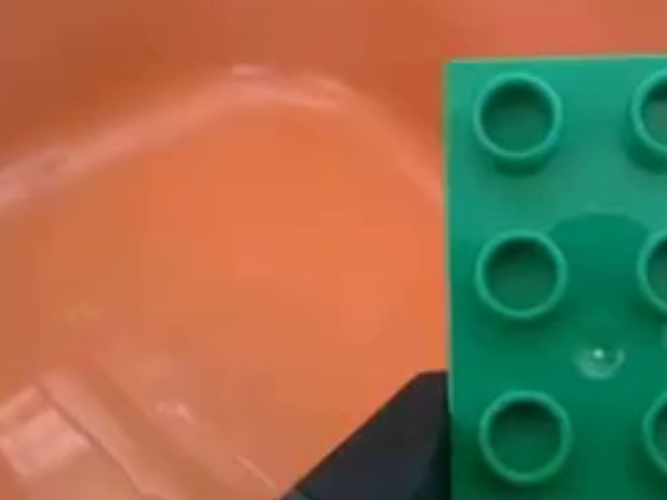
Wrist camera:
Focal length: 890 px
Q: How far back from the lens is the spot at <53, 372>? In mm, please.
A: 217
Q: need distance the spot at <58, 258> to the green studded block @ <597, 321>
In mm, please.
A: 173
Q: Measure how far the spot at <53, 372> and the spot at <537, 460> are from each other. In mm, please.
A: 154
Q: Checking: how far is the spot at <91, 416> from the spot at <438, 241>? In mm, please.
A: 103
